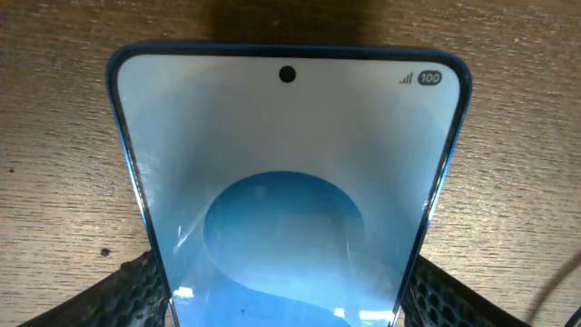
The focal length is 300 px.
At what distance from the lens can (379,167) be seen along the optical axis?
71 millimetres

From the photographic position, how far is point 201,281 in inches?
3.40

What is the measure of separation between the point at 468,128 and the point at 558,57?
1.19 inches

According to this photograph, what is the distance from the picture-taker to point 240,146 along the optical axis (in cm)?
6.9

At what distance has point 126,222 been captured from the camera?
4.45 inches

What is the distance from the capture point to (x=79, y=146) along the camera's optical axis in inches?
3.89

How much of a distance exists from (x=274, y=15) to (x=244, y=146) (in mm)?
39

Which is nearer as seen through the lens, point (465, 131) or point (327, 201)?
point (327, 201)

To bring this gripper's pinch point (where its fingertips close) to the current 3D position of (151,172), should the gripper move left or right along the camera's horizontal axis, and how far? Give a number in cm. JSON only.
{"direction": "left", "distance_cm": 3.3}

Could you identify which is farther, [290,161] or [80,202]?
[80,202]

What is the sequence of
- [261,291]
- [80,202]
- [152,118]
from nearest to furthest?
[152,118] < [261,291] < [80,202]

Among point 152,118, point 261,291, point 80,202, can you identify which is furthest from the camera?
point 80,202

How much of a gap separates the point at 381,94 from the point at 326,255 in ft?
0.150

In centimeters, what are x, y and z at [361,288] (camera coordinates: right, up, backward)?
(2.1, -3.7, -8.8)

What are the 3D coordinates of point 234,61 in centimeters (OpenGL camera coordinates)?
(-1.2, 2.1, -6.0)

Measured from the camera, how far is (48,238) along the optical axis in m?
0.117

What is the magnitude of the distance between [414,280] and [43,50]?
5.10 inches

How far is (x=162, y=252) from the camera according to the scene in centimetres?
8.2

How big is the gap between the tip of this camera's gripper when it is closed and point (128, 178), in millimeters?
64

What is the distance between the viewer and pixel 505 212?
11.1cm

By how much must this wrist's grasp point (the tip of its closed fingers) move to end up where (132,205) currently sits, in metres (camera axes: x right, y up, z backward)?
(-0.059, 0.018, -0.014)

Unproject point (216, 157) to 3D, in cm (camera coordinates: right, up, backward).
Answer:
(-1.8, 0.2, -7.0)

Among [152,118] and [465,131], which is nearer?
[152,118]

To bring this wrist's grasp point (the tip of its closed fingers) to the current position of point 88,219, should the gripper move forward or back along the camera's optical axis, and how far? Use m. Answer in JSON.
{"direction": "forward", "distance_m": 0.017}

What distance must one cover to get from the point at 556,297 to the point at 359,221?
124 millimetres

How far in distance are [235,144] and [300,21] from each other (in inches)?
1.59

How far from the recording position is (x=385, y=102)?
0.064 metres
